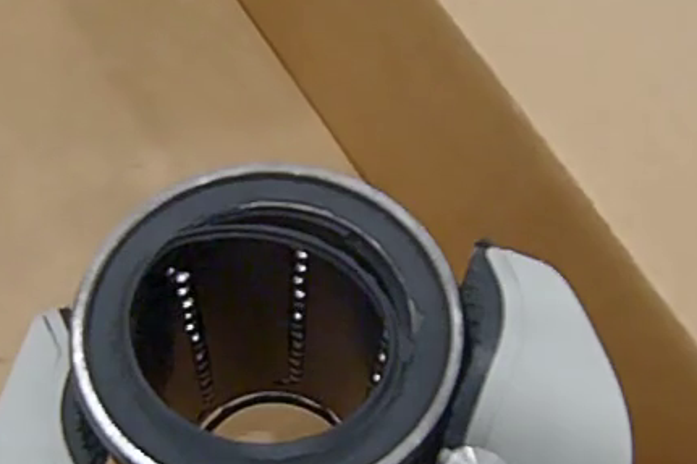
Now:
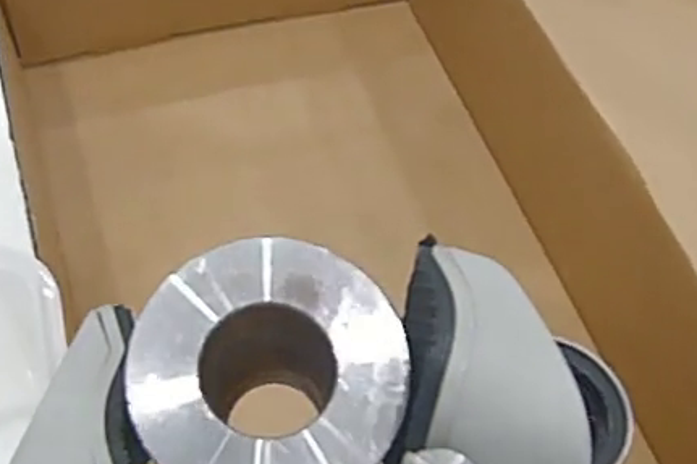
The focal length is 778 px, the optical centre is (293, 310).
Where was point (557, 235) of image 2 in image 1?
[318, 69]
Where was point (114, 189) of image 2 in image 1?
out of view
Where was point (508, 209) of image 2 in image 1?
[245, 39]
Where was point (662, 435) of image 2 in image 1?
hidden
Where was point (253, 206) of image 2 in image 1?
out of view
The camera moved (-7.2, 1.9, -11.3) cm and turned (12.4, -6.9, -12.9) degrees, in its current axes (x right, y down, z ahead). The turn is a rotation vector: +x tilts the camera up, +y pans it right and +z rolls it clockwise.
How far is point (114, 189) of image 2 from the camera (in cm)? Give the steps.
Match in image 1: out of view, so can't triangulate
Depth ≈ 34.3 cm
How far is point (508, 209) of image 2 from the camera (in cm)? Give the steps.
Match in image 1: (245, 39)
Lens distortion: small
Without the rotation = (245, 39) rotated by (-12.4, 6.9, 12.9) degrees = (379, 222)
Disparity in x = 379 - 508 = -129 px
Pixels from centre = 379 - 293 = 86 px
Depth = (focal length × move right - pixels from centre × move ahead) / disparity = (778 × (-7.2) - 86 × (-11.3)) / (-129) = (-5601.6 - (-971.8)) / (-129) = -4629.8 / (-129) = 35.9 cm
